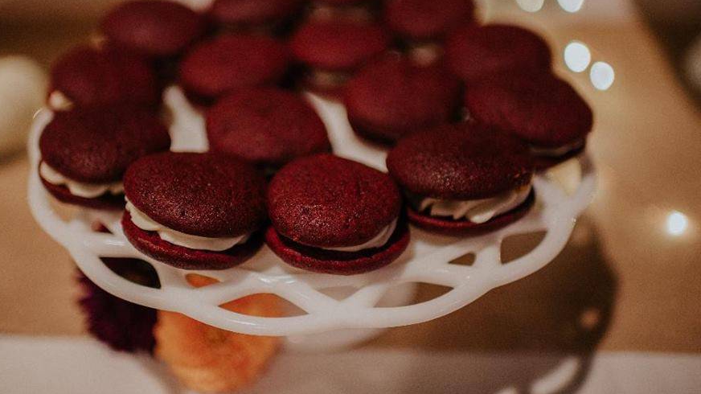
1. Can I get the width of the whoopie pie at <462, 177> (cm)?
about 6.7 cm
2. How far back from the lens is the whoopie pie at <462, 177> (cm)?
about 45.4 cm
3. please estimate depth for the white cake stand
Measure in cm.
about 43.3 cm
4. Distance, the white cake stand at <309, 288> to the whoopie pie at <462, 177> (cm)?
about 8.7 cm
